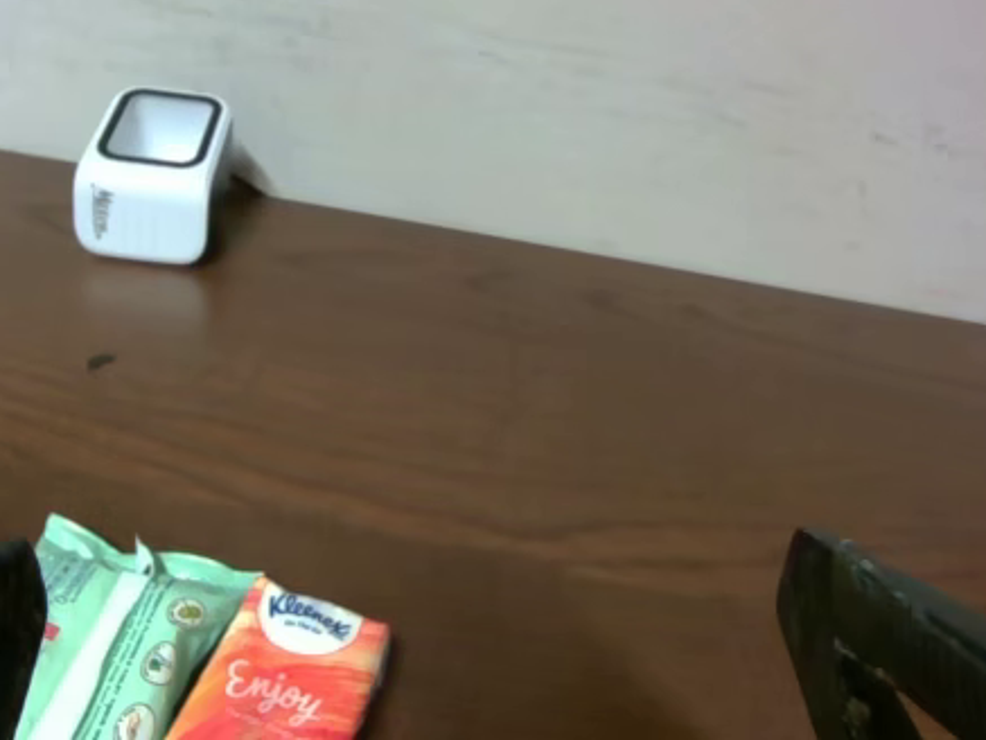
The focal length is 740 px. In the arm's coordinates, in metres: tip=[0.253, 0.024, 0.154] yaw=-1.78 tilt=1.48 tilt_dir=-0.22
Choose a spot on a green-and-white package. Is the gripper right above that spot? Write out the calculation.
Green-and-white package: pixel (143, 605)
Where the gripper would land: below the image
Error right in the image ~ -0.070 m
Error up in the image ~ 0.094 m
Image right, in the arm's axes = (cos(yaw), sin(yaw)) = (cos(-1.78), sin(-1.78)) = (-0.208, -0.978)
Image up, in the arm's axes = (-sin(yaw), cos(yaw)) = (0.978, -0.208)
Move = error right * image right + error up * image up = -0.070 * (-0.208, -0.978) + 0.094 * (0.978, -0.208) = (0.106, 0.049) m
Goal = tip + move = (0.253, 0.024) + (0.106, 0.049) = (0.359, 0.073) m
Distance to move = sqrt(0.106**2 + 0.049**2) = 0.117 m
Lined up (within 0.02 m)? 0.117 >= 0.02, so no
